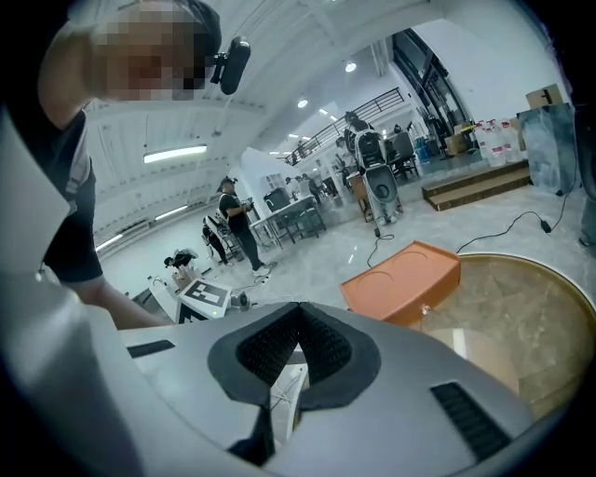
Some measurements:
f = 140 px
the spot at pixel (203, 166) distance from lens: 124 in
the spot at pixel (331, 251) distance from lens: 72 in
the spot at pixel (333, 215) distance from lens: 109 in
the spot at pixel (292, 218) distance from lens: 128 in
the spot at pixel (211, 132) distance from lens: 90 in
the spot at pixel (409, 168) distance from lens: 101 in
